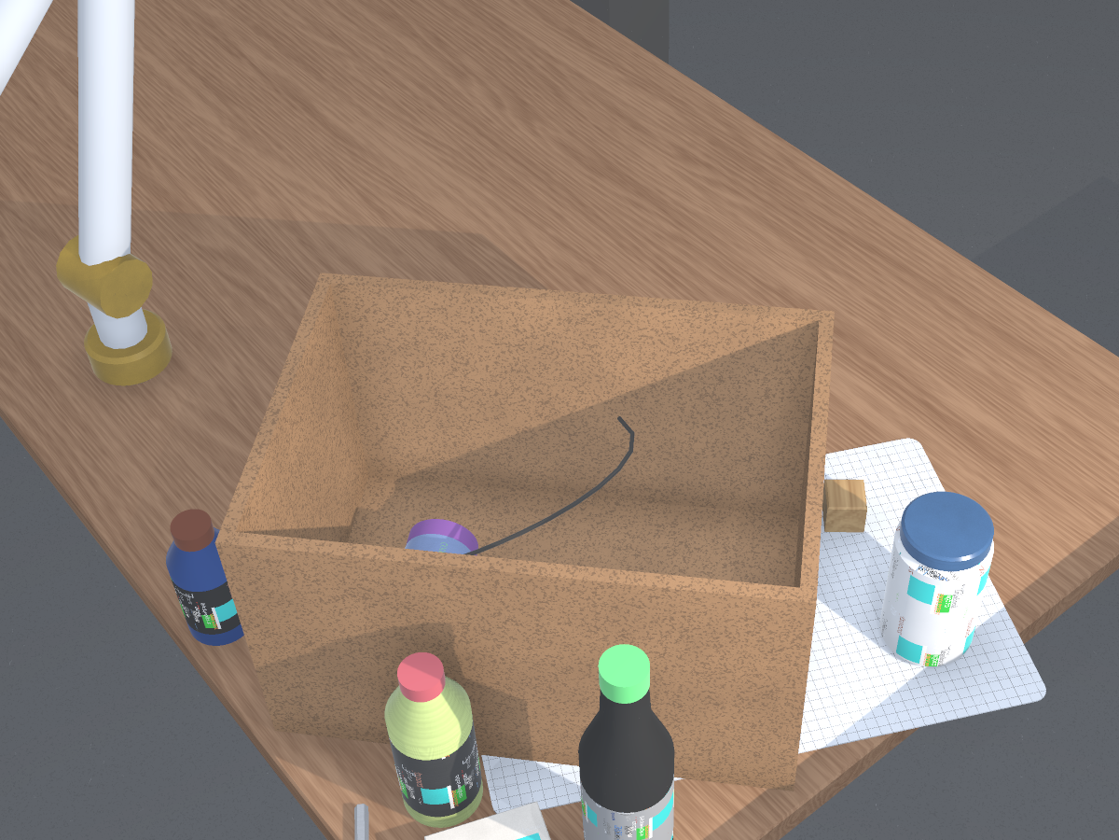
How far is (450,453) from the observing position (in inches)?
51.32

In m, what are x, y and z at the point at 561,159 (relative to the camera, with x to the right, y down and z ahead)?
(0.002, -0.267, 1.634)

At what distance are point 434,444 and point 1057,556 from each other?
50.4cm

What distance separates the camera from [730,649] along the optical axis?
101.3 cm

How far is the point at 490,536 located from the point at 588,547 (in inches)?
3.19

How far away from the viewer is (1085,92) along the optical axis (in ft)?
8.84

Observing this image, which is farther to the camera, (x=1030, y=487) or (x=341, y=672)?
(x=1030, y=487)

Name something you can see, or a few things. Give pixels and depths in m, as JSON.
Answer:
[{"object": "jar", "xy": [936, 578], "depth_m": 1.110}]

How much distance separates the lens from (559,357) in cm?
120.3

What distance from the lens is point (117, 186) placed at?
1.32 m

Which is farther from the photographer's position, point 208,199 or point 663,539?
point 208,199

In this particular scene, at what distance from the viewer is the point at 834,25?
9.402 ft

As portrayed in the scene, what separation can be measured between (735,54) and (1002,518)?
1.69 metres

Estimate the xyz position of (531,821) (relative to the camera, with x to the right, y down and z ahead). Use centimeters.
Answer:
(-1.9, 27.3, 108.6)

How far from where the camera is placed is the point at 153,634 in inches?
79.02

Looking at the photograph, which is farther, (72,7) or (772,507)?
(72,7)

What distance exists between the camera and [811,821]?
1.79 meters

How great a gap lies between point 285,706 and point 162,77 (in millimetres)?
884
